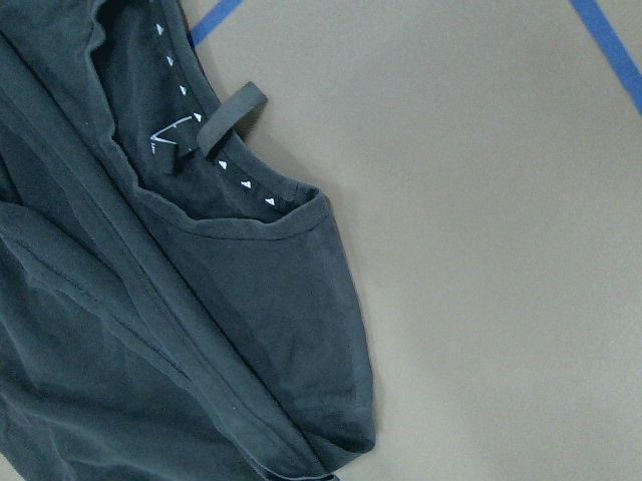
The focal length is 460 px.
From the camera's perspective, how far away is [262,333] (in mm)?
333

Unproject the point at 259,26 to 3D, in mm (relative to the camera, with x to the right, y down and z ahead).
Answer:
(-39, -131, 286)

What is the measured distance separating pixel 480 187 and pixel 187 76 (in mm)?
200

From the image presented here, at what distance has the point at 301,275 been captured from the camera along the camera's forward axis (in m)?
0.312

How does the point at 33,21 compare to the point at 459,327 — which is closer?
the point at 459,327

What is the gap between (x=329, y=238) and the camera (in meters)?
0.299

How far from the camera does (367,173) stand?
0.288 m

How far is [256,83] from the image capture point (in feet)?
0.967

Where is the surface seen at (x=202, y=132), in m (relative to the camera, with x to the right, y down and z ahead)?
(-0.079, -0.070, 0.307)

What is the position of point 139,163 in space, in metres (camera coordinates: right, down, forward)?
(-0.129, -0.053, 0.329)

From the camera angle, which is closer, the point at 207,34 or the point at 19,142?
the point at 207,34

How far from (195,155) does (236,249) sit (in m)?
0.069

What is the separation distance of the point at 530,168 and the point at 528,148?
0.011 meters

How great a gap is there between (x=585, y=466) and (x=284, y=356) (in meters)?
0.207

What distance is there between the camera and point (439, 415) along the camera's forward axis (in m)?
0.312

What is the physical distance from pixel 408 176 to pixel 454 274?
0.067 metres

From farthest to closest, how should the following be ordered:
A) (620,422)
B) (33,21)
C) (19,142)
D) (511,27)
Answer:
(19,142) > (33,21) > (620,422) > (511,27)

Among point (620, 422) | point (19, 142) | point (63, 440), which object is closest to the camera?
point (620, 422)

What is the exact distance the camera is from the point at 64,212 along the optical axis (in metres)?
0.358

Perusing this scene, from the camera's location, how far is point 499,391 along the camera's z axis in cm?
29.7

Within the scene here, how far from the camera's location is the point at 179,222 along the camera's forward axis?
331mm
